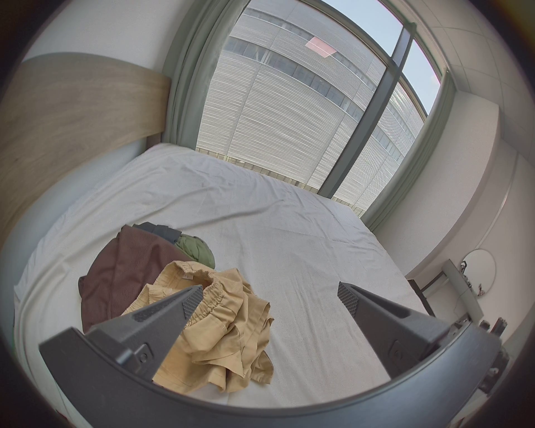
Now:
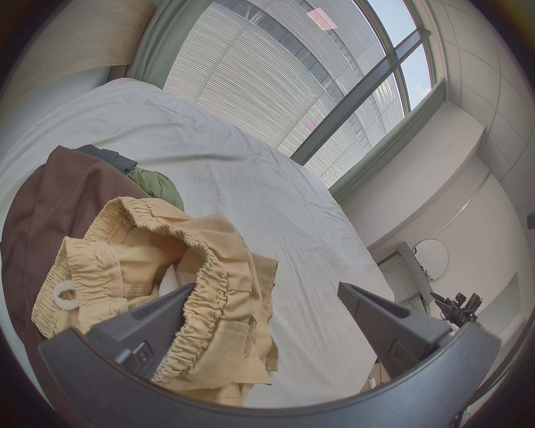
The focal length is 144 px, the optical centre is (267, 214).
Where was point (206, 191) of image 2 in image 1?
[232, 246]
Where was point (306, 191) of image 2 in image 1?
[330, 228]
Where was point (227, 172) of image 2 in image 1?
[250, 226]
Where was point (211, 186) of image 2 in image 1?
[236, 241]
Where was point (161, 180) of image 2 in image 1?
[198, 244]
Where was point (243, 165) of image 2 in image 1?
[265, 216]
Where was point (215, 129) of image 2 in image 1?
[241, 184]
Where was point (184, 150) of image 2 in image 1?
[215, 212]
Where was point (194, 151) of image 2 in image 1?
[223, 212]
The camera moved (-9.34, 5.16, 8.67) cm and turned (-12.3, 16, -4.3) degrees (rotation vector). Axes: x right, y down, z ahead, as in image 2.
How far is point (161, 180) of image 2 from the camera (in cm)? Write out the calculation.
Same point in image 1: (198, 244)
Lens distortion: too large to triangulate
Depth ≈ 21.3 cm
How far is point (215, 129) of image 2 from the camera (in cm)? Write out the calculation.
Same point in image 1: (241, 184)
Lens distortion: too large to triangulate
Depth ≈ 62.7 cm
